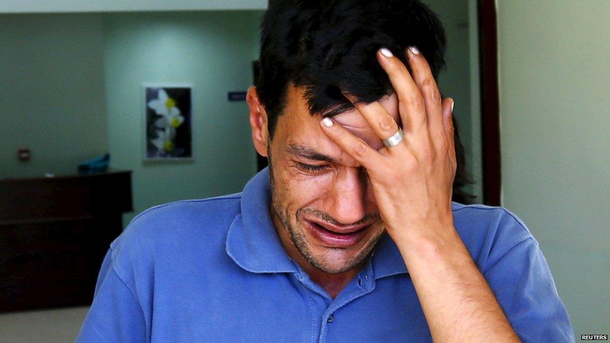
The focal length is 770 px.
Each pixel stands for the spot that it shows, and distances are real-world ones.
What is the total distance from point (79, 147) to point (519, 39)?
6.53 metres

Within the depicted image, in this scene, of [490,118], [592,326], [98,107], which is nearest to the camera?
[592,326]

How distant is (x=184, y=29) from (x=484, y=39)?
6.51m

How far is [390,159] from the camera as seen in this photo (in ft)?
3.64

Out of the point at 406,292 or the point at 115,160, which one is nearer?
the point at 406,292

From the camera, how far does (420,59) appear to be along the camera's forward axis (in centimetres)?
115

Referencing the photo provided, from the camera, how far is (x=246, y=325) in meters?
1.28

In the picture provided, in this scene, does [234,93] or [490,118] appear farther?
[234,93]

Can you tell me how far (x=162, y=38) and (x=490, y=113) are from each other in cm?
656

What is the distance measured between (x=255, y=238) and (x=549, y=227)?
257cm

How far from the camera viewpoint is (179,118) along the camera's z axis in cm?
1013

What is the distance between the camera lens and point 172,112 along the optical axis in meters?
10.1

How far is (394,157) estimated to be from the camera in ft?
3.64

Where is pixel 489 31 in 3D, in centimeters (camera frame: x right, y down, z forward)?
(101, -77, 419)

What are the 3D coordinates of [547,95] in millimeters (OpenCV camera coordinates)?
(1134, -353, 3576)

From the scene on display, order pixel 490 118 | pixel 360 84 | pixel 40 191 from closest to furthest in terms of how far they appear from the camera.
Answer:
pixel 360 84 < pixel 490 118 < pixel 40 191

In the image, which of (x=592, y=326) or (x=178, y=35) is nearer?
(x=592, y=326)

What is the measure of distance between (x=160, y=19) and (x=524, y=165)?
6994 millimetres

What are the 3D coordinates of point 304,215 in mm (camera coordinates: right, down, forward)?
(-2, 72, 1254)

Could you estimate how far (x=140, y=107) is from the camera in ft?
32.4

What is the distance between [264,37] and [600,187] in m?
2.22

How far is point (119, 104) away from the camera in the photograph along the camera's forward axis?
9.73 m

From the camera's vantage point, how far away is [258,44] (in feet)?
4.58
